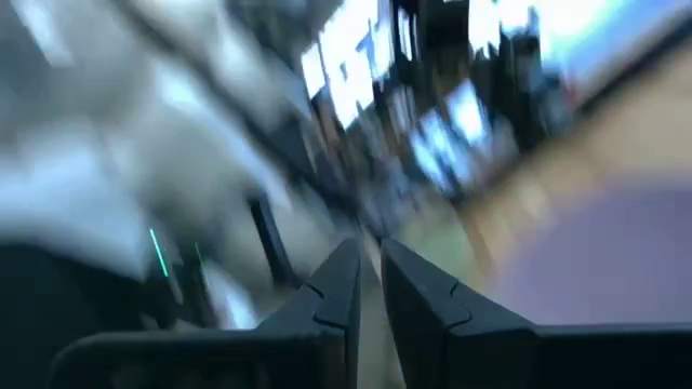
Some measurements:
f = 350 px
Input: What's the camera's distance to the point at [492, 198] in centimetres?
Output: Approximately 67.1cm.
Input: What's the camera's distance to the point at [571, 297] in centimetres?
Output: Approximately 38.6cm.
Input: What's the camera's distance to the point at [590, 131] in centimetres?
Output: Approximately 58.1cm.
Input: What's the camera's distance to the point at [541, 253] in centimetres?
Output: Approximately 46.8cm.
